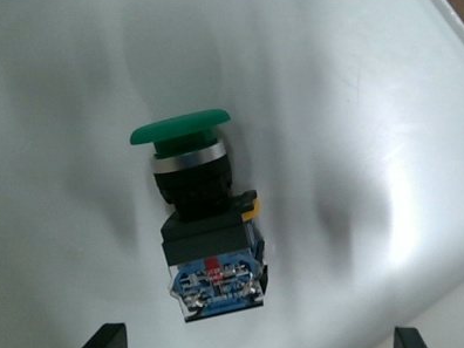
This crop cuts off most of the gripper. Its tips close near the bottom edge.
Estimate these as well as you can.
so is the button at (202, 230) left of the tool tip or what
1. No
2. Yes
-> 2
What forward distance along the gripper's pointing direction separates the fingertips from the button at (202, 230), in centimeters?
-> 1.1 cm
